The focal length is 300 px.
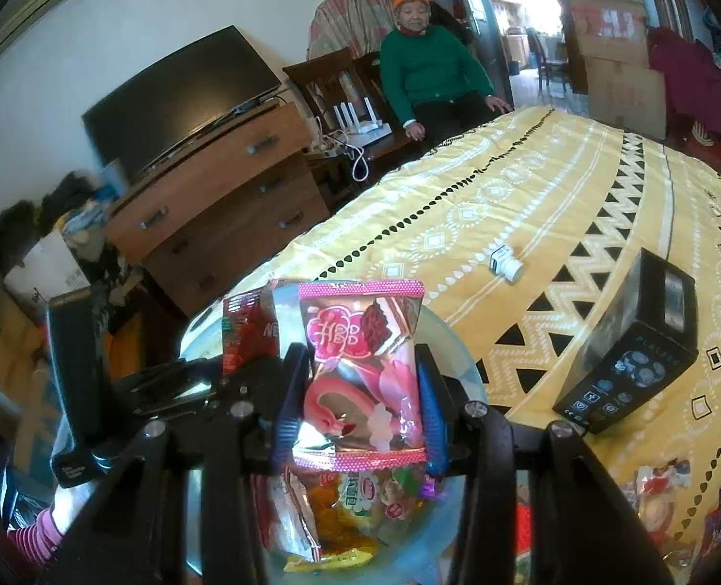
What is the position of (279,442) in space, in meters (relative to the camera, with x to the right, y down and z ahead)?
(-0.022, 0.041, 0.073)

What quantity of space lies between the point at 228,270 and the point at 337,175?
0.679 meters

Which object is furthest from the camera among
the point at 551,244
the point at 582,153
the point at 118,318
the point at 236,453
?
the point at 118,318

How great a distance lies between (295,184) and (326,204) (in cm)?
21.7

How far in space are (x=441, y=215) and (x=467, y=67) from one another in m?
1.219

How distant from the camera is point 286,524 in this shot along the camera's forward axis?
0.181 m

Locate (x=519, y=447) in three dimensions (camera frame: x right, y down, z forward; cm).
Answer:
(4.5, 4.4, 6.7)

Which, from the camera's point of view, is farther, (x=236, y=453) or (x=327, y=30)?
(x=327, y=30)

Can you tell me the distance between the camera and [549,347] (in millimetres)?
327

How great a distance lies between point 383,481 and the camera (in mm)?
200

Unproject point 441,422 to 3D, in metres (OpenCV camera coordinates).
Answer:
(0.023, 0.037, 0.077)

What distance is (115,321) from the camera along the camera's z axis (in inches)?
34.02

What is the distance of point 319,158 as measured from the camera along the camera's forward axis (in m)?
1.251

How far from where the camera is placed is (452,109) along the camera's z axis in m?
1.201

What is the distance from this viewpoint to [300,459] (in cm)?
9.3

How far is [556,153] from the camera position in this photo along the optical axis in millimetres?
605

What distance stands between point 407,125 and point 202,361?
55.85 inches

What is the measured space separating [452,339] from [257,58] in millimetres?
1437

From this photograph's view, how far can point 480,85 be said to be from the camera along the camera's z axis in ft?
3.833

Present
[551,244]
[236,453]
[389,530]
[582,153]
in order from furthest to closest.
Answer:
[582,153], [551,244], [389,530], [236,453]

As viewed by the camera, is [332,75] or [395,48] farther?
[332,75]

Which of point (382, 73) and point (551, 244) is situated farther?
point (382, 73)

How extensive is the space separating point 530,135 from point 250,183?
0.995m
